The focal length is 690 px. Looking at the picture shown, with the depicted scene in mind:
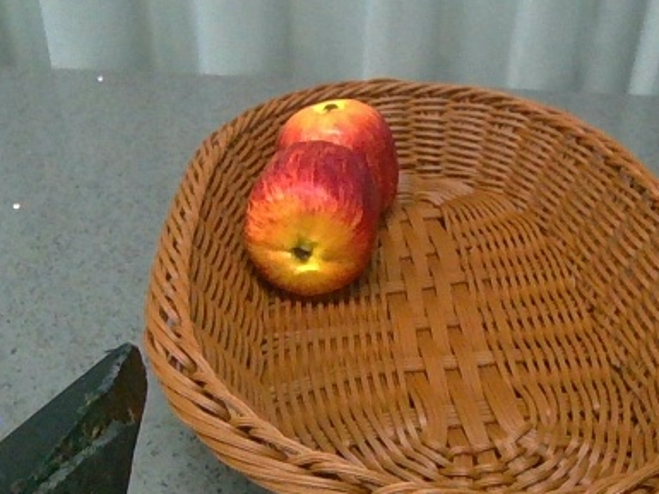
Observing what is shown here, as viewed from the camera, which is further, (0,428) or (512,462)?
(0,428)

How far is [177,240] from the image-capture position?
295 millimetres

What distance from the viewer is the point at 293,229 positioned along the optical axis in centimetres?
31.6

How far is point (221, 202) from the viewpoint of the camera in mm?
348

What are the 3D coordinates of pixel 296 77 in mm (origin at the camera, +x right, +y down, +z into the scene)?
(-32, -171, 683)

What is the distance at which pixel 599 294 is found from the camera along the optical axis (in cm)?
33.4

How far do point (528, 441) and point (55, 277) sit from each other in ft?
0.859

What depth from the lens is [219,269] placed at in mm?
312

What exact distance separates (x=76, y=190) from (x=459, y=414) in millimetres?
311

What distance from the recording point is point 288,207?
31.2 cm

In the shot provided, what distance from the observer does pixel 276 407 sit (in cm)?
28.1

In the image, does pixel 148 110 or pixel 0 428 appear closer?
pixel 0 428

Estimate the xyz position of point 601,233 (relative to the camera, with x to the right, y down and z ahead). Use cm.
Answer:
(14.3, -0.7, 35.3)

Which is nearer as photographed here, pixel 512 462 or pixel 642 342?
pixel 512 462

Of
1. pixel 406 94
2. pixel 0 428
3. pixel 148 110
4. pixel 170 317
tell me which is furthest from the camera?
pixel 148 110

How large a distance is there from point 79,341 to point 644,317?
0.867ft

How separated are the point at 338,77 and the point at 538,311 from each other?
16.42 inches

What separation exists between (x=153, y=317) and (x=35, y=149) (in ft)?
1.082

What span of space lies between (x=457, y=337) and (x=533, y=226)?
11.1cm

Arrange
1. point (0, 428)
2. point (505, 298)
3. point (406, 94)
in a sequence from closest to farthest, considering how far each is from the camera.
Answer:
point (0, 428)
point (505, 298)
point (406, 94)

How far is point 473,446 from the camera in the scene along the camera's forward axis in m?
0.264

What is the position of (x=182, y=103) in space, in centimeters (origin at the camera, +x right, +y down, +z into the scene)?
(-13.1, -12.8, 60.9)

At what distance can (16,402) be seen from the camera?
302mm
